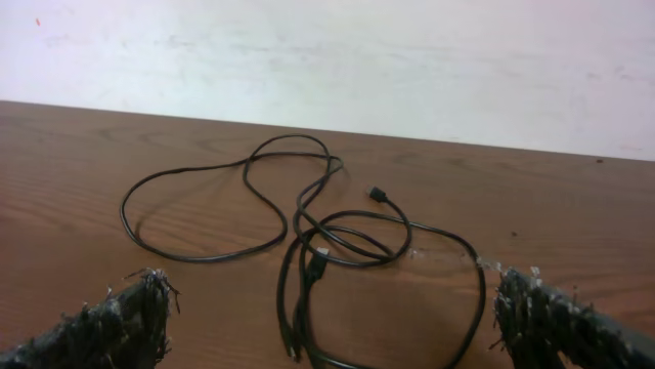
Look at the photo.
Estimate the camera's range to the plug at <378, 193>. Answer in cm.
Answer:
42.8 cm
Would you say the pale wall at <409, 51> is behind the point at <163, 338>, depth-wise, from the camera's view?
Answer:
Yes
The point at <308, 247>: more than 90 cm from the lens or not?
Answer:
No
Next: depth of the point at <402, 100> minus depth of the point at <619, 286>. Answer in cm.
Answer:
25.0 cm
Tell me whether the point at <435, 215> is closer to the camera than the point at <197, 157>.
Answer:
Yes
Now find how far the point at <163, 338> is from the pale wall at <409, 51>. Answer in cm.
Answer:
53.0 cm
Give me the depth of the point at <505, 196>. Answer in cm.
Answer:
44.4 cm
